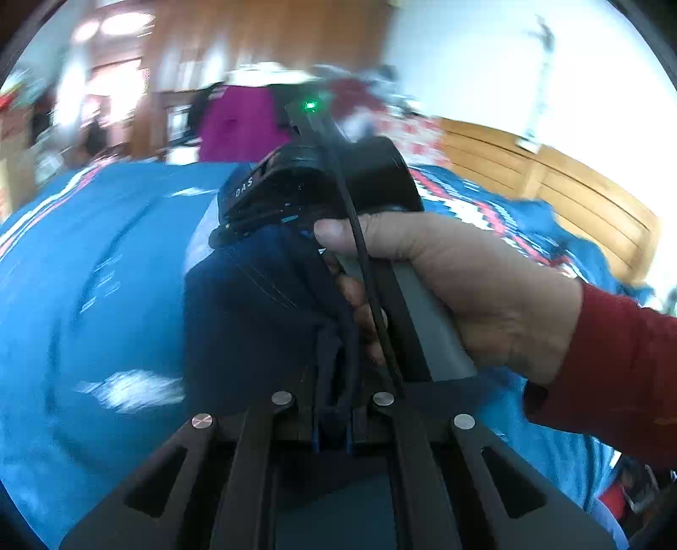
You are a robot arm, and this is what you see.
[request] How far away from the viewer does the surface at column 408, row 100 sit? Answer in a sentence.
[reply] From the lens, the surface at column 408, row 100 is about 1490 millimetres away.
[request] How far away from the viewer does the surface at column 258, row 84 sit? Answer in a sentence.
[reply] From the lens, the surface at column 258, row 84 is about 1110 millimetres away.
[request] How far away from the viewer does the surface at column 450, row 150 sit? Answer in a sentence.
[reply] From the lens, the surface at column 450, row 150 is about 1337 millimetres away.
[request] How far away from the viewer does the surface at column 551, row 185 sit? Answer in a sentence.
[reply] From the lens, the surface at column 551, row 185 is about 828 millimetres away.
